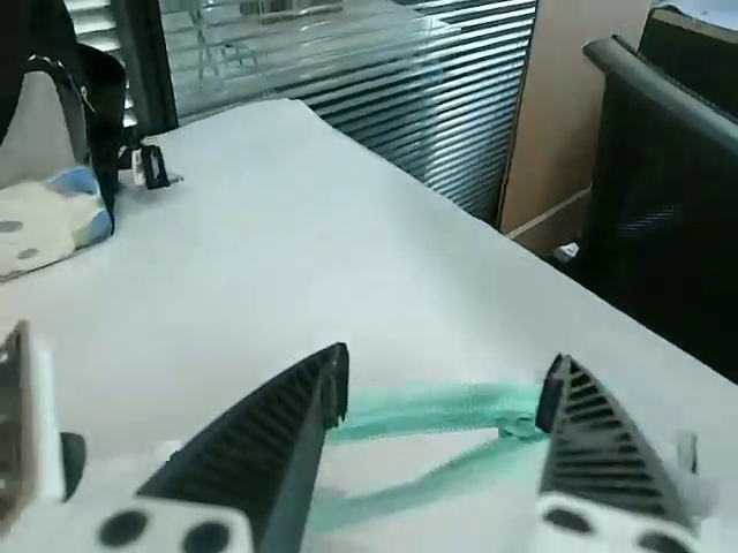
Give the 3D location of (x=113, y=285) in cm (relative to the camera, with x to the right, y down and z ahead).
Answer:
(-21.8, 0.7, 42.5)

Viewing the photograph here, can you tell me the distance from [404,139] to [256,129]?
0.36m

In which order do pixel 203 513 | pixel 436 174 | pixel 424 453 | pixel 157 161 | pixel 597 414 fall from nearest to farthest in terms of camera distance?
pixel 203 513 < pixel 597 414 < pixel 424 453 < pixel 157 161 < pixel 436 174

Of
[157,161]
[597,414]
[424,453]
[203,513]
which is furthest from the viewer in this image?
[157,161]

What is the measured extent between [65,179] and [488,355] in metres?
0.34

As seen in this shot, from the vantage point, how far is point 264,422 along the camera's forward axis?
10.0 centimetres

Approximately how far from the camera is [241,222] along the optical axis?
1.607ft

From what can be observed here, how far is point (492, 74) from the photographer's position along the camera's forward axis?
954mm

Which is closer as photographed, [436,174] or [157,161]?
[157,161]

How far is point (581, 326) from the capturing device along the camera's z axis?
1.410ft

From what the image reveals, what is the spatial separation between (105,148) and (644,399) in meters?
0.45

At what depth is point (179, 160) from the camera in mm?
554

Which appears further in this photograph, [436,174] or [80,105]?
[436,174]

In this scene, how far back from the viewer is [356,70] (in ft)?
2.52

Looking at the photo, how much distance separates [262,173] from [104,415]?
291 millimetres

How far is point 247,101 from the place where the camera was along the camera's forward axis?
686 mm

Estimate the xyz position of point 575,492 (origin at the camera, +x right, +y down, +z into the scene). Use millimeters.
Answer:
(31, 34, 82)

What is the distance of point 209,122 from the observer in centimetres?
61.4

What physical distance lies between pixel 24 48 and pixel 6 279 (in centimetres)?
17.9

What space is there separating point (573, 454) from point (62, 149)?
0.40 metres

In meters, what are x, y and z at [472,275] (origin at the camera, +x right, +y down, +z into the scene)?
(0.081, -0.001, 0.462)

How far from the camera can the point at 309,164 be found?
22.28 inches
